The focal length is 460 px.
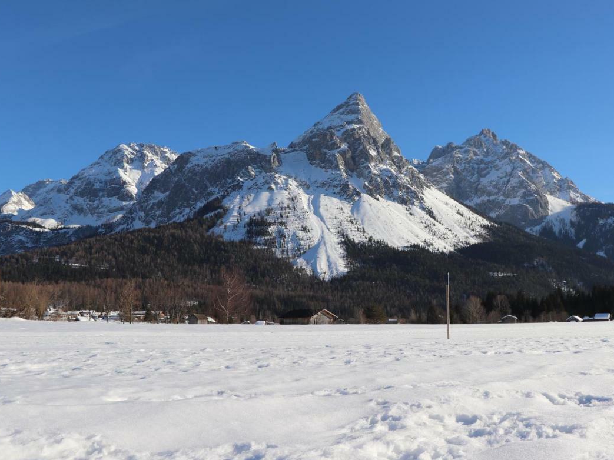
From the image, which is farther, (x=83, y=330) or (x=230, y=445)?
(x=83, y=330)

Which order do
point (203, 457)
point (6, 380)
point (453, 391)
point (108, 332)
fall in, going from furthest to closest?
point (108, 332)
point (6, 380)
point (453, 391)
point (203, 457)

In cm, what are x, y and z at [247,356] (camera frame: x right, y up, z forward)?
(-207, -446, 1626)

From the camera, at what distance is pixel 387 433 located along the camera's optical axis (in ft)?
21.8

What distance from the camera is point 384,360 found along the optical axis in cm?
1409

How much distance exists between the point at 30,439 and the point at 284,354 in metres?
11.2

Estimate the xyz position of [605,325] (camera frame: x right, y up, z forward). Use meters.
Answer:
(24.26, -7.81, 36.81)

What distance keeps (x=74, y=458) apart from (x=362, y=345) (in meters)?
16.8

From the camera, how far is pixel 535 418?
24.2 feet

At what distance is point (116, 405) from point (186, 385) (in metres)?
2.36

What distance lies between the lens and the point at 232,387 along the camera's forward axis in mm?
9547

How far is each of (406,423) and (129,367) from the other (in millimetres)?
9212

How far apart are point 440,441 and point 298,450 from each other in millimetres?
2002

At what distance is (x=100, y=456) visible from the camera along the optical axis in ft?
19.2

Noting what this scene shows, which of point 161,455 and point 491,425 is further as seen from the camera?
point 491,425

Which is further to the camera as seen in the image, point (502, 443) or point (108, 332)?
point (108, 332)

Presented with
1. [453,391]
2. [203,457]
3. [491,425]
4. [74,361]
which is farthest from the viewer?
[74,361]

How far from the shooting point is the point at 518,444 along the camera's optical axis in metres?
6.21

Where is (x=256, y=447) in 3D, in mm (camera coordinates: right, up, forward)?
(-667, -2889, 6145)

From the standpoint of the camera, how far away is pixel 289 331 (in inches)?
1444

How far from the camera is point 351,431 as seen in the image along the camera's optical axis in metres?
6.79

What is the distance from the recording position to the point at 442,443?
20.7ft

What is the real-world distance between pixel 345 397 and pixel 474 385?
2873 millimetres
